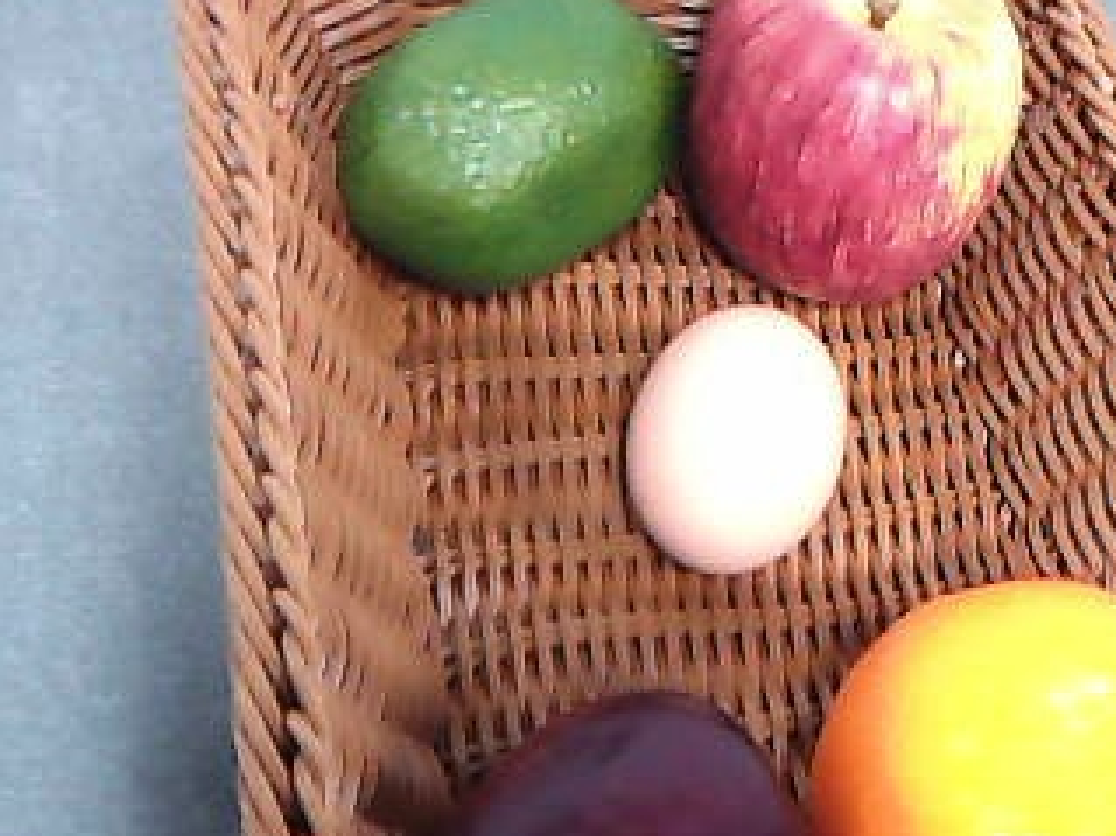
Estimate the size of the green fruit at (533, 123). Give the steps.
True size: about 7.6 cm
Endpoints: (356, 220), (669, 50)
Size in the image = sqrt((669 - 356)^2 + (220 - 50)^2) = 356 px
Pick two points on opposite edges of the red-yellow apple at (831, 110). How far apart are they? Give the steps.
True size: about 6.5 cm
Endpoints: (700, 67), (999, 167)
Size in the image = sqrt((999 - 700)^2 + (167 - 67)^2) = 315 px
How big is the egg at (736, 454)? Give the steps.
True size: about 5.3 cm
Endpoints: (736, 309), (736, 571)
Size in the image = 571 - 309 = 262 px
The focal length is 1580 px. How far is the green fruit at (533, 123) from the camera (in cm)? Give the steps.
Depth = focal length * true size / size in the image = 1580 * 7.6 / 356 = 33.7 cm
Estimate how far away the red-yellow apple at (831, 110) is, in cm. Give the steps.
Depth = focal length * true size / size in the image = 1580 * 6.5 / 315 = 32.6 cm
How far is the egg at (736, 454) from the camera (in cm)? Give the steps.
Depth = focal length * true size / size in the image = 1580 * 5.3 / 262 = 32.0 cm
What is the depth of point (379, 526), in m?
0.301
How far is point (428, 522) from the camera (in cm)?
32.5
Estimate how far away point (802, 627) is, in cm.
33.0
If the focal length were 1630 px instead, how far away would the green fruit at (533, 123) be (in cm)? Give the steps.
Depth = focal length * true size / size in the image = 1630 * 7.6 / 356 = 34.8 cm
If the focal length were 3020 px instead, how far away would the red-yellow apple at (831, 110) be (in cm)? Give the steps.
Depth = focal length * true size / size in the image = 3020 * 6.5 / 315 = 62.3 cm
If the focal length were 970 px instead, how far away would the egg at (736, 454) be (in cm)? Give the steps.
Depth = focal length * true size / size in the image = 970 * 5.3 / 262 = 19.6 cm
